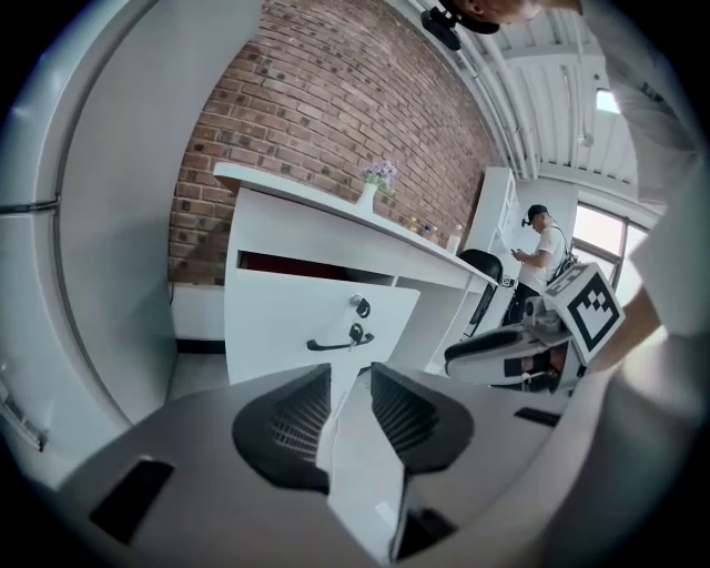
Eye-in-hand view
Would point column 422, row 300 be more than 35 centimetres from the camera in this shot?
yes
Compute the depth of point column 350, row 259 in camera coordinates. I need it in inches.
I'd estimate 11 inches.
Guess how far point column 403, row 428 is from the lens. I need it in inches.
The camera is 3 inches from point column 403, row 428.
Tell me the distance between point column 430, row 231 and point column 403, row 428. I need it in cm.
About 116 centimetres apart.
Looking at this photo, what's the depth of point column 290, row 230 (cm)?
I'd estimate 22 centimetres.
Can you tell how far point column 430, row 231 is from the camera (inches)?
41 inches, roughly.
